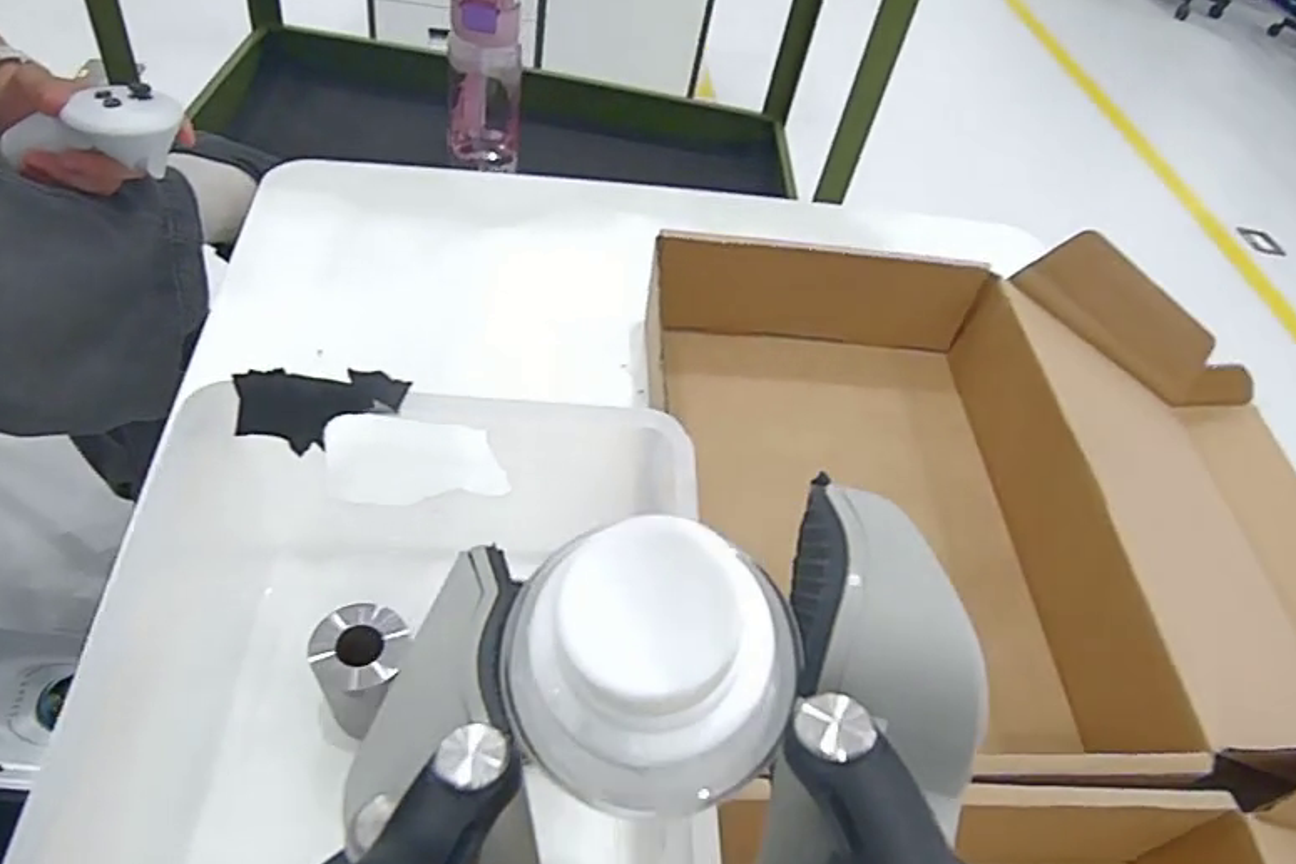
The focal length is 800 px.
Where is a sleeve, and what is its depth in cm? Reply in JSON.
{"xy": [360, 675], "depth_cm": 30.0}
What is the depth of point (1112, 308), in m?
0.52
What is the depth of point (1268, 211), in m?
2.27
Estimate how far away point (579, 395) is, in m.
0.47
